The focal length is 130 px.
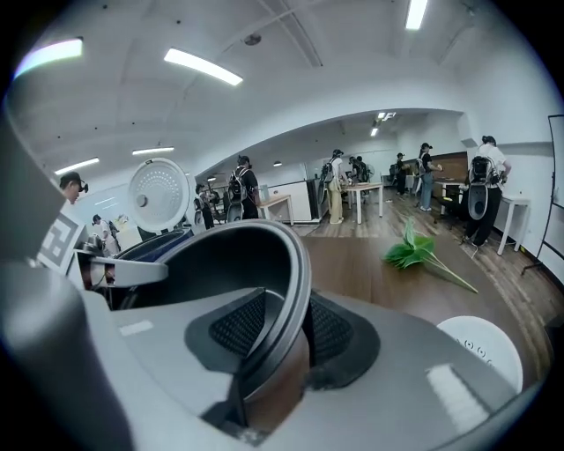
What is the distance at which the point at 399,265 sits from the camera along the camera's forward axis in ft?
1.009

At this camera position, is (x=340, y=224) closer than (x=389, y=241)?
No

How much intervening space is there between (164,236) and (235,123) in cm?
386.8

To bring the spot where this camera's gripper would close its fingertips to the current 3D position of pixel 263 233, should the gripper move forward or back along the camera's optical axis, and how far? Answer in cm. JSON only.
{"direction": "forward", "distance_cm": 3.8}

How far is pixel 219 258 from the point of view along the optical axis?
0.169 metres

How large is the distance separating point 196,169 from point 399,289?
236.55 inches

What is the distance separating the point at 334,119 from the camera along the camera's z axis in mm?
2076

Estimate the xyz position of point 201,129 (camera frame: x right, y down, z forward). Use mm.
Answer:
(-2856, -3231, 3562)

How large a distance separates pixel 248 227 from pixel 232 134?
13.569 ft

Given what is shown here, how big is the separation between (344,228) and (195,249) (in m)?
2.567

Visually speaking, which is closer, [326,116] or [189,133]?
[326,116]

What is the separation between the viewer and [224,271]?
0.556ft

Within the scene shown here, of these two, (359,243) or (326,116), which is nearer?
(359,243)

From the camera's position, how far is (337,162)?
90.64 inches

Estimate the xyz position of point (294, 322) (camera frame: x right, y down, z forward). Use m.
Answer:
(0.006, 0.062, 0.071)

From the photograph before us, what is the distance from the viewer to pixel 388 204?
10.782ft

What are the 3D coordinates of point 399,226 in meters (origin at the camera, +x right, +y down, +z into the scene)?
(2.059, 0.067, 1.950)

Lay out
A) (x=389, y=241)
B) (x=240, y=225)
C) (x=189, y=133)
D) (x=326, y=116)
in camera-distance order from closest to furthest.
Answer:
(x=240, y=225), (x=389, y=241), (x=326, y=116), (x=189, y=133)

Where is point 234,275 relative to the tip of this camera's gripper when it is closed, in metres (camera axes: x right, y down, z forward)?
(-0.061, 0.019, 0.063)

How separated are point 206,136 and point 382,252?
5263 mm

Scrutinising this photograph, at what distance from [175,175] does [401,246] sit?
0.762 meters

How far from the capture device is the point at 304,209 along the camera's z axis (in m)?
2.927

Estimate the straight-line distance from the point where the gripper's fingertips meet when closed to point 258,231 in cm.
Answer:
6.4

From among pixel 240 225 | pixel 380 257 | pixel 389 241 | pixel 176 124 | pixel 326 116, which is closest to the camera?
pixel 240 225

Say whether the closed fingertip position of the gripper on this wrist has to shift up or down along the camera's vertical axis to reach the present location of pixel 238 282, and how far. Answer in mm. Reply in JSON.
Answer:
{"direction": "down", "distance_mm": 28}

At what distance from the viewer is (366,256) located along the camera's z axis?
0.399 m

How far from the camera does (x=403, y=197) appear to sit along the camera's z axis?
3.688 metres
